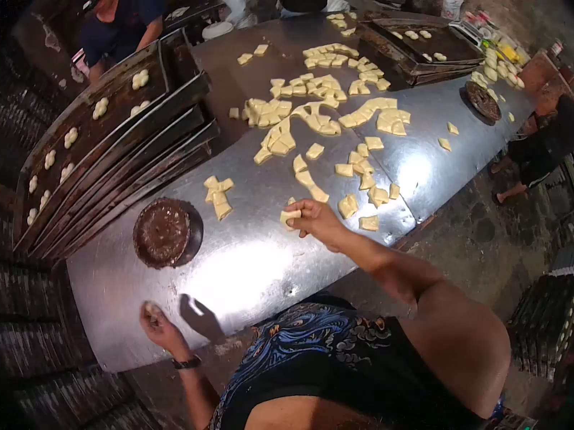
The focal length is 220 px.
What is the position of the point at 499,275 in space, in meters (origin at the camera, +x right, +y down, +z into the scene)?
(1.764, 0.524, 1.142)

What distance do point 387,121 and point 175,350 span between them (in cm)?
83.2

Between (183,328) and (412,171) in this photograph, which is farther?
(412,171)

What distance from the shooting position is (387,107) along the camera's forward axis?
2.048ft

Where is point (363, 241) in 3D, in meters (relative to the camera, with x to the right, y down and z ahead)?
(0.129, 0.045, 0.357)

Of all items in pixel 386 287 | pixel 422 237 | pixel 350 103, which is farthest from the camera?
pixel 422 237

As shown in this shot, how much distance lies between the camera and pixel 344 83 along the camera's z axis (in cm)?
65.1

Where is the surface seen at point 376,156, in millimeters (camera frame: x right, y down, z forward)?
(261, -172, 591)

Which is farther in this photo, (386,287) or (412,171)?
(412,171)

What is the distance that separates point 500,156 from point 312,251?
2102 mm

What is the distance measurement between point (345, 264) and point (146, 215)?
1.753 feet

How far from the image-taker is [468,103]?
0.64 m

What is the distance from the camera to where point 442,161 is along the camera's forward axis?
1.912 ft

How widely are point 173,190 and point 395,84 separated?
850mm

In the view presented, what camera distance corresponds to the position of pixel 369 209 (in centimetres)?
54.4

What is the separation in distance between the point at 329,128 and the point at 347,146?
0.257ft

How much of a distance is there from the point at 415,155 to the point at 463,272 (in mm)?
1275

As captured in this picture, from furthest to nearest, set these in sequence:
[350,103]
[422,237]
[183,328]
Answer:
[422,237]
[350,103]
[183,328]

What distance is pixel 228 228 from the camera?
1.799 feet

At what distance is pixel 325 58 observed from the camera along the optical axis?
68.7cm

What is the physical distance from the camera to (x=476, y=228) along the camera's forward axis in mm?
1237

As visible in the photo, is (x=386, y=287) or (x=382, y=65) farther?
(x=382, y=65)

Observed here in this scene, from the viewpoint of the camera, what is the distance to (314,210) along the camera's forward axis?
41.9 cm
